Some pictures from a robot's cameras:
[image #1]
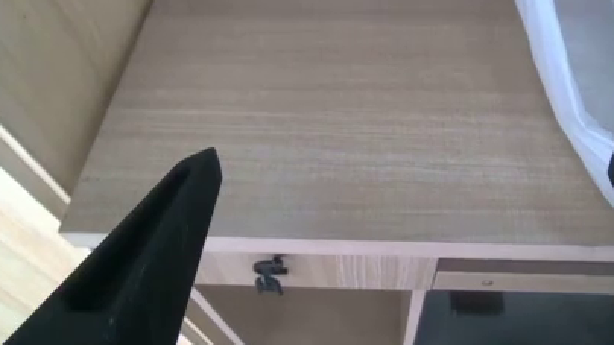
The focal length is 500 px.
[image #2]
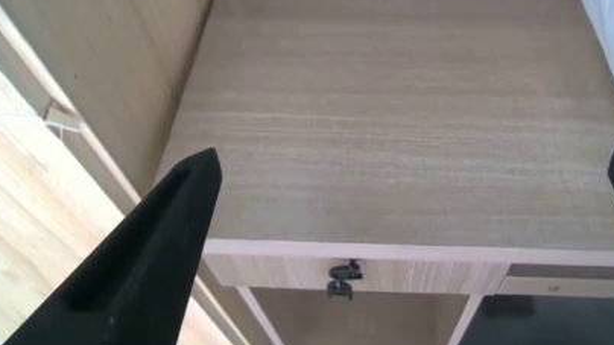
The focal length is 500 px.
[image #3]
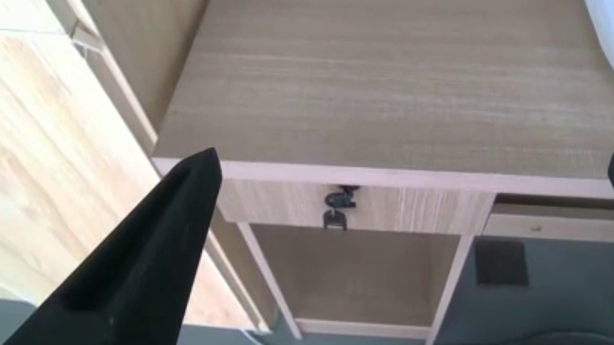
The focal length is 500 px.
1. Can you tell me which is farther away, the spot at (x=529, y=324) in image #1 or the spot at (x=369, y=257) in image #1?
The spot at (x=529, y=324) in image #1.
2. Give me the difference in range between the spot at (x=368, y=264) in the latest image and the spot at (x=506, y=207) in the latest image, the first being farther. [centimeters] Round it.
53 cm.
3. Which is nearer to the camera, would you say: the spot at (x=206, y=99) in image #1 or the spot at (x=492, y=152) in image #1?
The spot at (x=492, y=152) in image #1.
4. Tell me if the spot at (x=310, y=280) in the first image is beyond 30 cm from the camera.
Yes.
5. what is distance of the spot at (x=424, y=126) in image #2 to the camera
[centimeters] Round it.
47 cm.
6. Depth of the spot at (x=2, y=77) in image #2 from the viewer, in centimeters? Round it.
33 cm.
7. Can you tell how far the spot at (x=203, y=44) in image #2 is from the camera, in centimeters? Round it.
56 cm.
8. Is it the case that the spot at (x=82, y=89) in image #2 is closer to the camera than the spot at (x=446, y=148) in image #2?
Yes.
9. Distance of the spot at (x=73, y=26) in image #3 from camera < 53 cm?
Yes.
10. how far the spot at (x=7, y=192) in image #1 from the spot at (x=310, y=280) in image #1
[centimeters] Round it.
28 cm.
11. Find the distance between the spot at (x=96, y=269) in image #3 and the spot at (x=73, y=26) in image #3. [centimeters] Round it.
37 cm.
